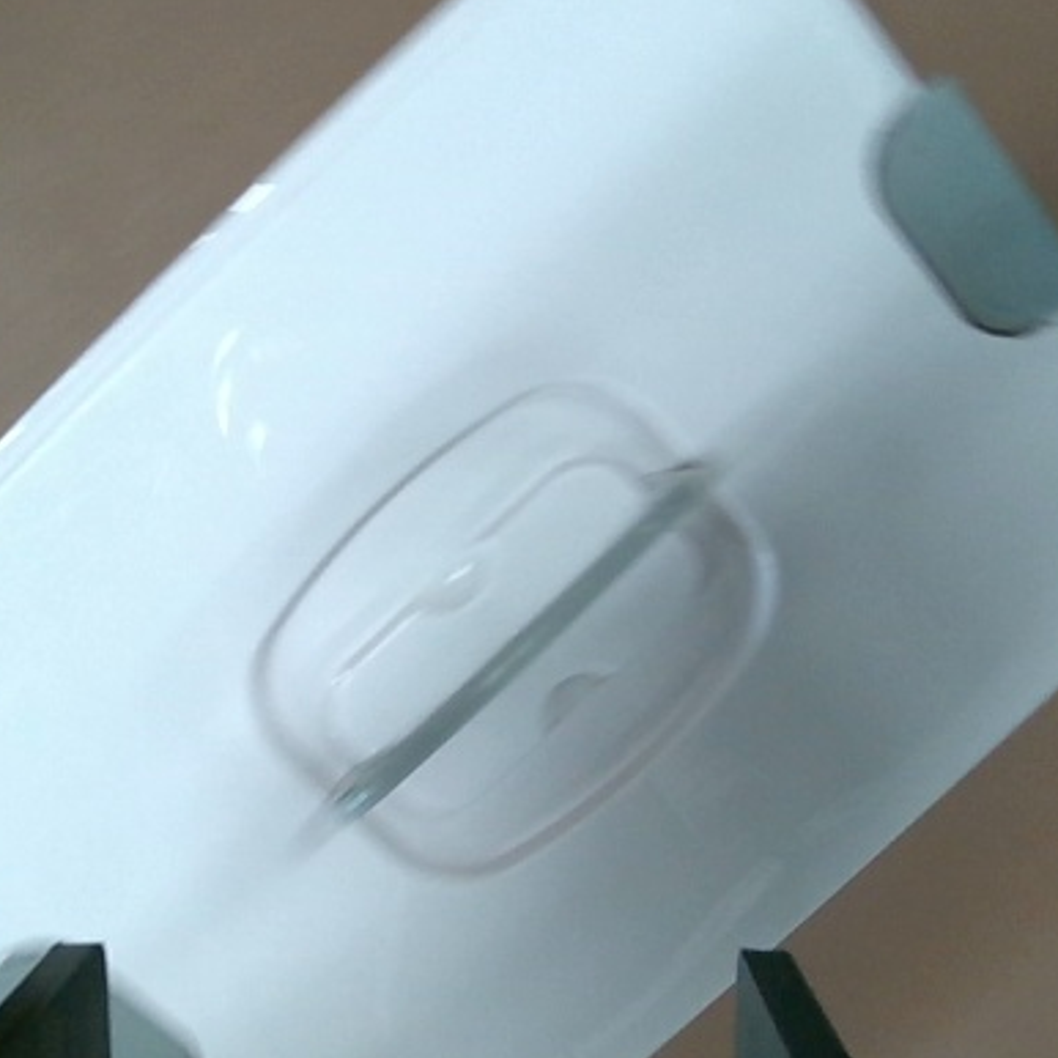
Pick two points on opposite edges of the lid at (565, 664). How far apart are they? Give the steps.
True size ≈ 23.6 cm
Edge pixels: (182, 258), (804, 918)
Size in pixels = √((804 - 182)² + (918 - 258)²) = 907 px
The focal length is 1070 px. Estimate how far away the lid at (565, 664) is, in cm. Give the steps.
Depth = focal length · true size / size in pixels = 1070 · 23.6 / 907 = 27.8 cm
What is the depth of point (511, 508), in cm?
26.3
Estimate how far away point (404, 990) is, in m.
0.286
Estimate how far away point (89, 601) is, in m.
0.254
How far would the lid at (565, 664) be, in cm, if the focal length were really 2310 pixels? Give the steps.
Depth = focal length · true size / size in pixels = 2310 · 23.6 / 907 = 60.1 cm
